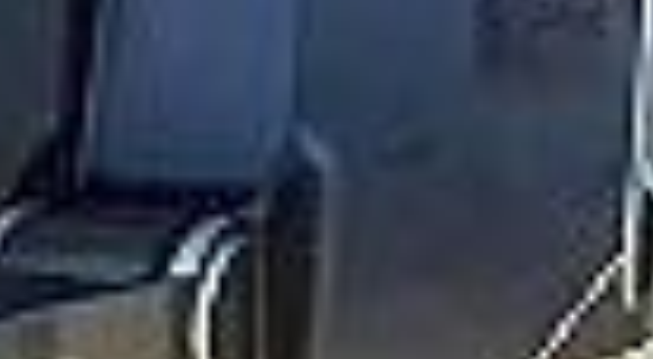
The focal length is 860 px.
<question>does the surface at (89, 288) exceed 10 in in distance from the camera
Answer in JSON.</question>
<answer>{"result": true}</answer>
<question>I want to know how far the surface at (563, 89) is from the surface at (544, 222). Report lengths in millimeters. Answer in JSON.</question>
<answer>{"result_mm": 78}</answer>
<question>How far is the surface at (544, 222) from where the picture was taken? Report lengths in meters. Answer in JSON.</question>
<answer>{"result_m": 0.488}</answer>
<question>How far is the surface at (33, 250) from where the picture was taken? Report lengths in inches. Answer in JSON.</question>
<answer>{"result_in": 20.0}</answer>
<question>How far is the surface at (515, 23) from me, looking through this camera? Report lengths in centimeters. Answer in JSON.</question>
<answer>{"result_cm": 50.2}</answer>
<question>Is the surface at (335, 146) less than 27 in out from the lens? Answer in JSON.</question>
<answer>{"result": true}</answer>
